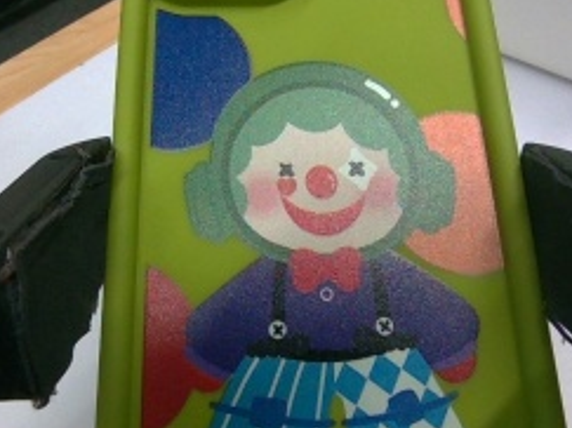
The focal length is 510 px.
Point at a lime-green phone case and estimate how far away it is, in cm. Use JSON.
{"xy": [323, 295], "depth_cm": 8.0}
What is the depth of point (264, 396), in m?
0.076
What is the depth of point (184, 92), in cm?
8.9
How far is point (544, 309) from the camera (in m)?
0.079
